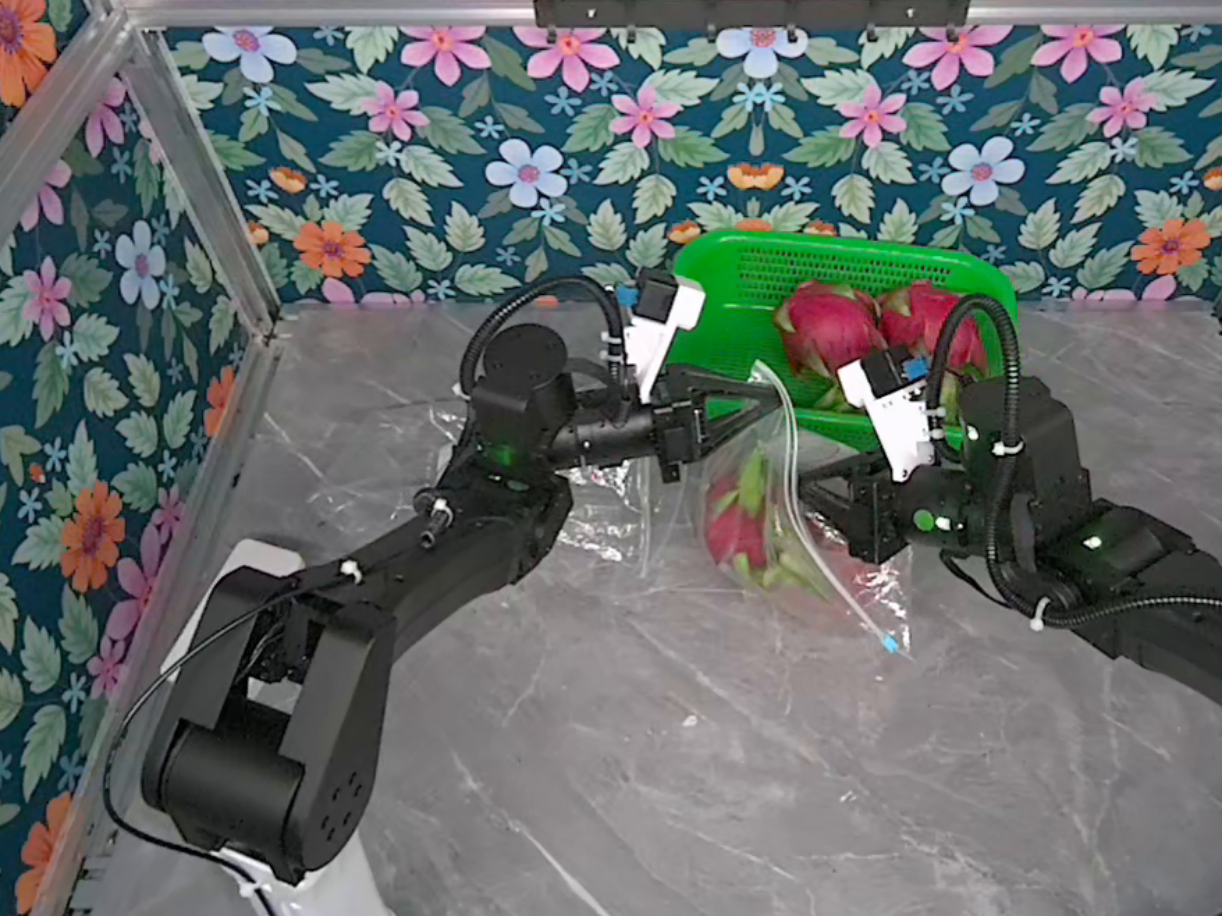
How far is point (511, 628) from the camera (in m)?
0.962
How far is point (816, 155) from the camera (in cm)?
109.7
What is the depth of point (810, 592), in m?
0.773
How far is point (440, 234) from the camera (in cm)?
117.2
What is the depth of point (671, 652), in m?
0.948
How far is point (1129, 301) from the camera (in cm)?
126.3
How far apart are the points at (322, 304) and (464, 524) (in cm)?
71.2
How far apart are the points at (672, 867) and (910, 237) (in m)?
0.722
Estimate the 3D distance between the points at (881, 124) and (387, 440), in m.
0.626
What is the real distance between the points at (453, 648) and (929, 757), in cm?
44.5
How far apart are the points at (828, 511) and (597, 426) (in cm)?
18.3
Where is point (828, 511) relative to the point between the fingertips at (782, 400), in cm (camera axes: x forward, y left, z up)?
-1.1, -3.3, -8.3
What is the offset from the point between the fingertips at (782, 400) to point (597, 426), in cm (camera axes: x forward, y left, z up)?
-3.6, 13.6, -1.9
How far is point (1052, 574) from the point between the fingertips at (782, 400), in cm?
24.3
